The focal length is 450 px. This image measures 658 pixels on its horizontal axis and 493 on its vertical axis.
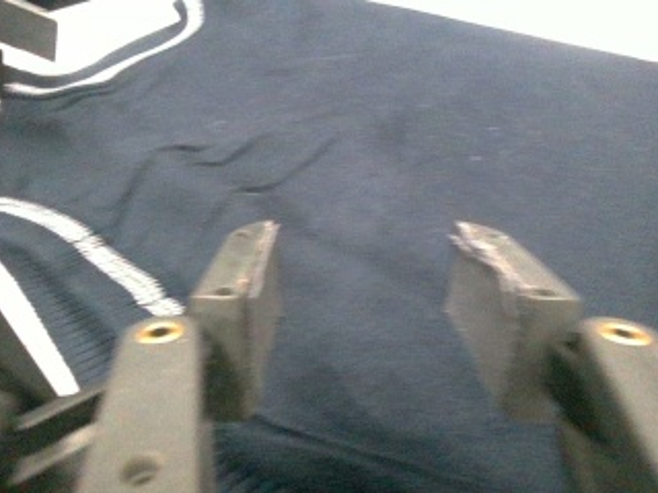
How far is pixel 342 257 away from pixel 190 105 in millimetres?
158

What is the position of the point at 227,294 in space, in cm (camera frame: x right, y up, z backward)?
(-1.8, -0.8, -7.8)

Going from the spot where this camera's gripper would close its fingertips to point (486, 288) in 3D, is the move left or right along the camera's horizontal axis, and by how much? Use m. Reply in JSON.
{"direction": "right", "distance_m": 0.023}

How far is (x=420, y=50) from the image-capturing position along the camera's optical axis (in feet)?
1.016

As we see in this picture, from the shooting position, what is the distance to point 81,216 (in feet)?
0.678

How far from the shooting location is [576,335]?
7.2cm

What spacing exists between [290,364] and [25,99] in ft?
0.805

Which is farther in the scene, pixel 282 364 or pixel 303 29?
pixel 303 29

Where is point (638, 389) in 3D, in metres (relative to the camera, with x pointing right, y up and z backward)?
(0.040, -0.019, -0.057)

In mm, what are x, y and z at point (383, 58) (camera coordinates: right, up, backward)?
(37, 130, -308)

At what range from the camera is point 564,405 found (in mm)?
72

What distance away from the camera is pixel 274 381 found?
148 mm

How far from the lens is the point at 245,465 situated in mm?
125

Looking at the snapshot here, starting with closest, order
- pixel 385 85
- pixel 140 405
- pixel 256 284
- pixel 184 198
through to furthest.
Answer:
pixel 140 405
pixel 256 284
pixel 184 198
pixel 385 85

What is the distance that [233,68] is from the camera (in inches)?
12.10

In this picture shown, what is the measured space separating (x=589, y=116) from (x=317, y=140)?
0.483ft

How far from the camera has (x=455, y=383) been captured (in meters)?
0.145

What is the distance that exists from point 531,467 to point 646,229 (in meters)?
0.112

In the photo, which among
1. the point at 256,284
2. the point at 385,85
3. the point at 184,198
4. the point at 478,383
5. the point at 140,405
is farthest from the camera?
the point at 385,85

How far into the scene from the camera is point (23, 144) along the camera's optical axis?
0.247 m

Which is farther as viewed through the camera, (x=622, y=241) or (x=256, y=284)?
(x=622, y=241)

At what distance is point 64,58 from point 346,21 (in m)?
0.217

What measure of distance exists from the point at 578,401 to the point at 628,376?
1.0 centimetres

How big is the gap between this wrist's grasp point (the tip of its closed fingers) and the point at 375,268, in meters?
0.066

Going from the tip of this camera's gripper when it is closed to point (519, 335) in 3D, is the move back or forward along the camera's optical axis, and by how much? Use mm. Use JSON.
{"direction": "back", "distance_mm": 36}

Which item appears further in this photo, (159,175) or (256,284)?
(159,175)

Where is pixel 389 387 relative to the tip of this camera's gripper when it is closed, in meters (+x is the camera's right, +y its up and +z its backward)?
(0.011, -0.039, -0.033)
